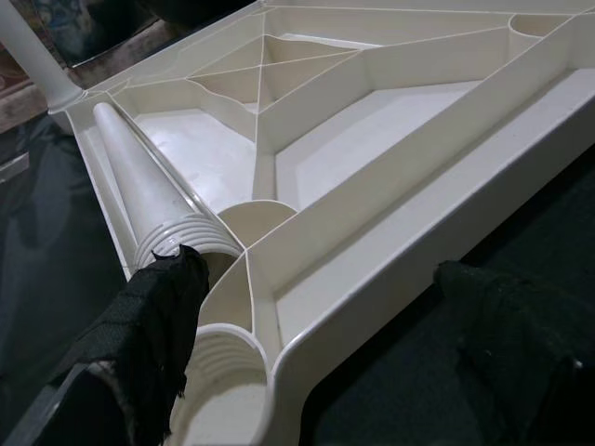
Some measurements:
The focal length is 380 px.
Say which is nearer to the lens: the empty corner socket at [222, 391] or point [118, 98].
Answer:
empty corner socket at [222, 391]
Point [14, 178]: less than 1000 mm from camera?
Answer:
yes
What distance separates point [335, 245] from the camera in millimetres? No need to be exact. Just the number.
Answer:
166
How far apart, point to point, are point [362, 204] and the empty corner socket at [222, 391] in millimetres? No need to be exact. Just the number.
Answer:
92
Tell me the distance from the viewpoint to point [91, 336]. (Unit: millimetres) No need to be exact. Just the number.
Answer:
65
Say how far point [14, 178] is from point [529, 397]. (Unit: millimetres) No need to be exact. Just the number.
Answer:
558
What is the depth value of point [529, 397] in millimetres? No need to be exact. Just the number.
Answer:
68
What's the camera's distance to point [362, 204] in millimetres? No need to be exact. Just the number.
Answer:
166
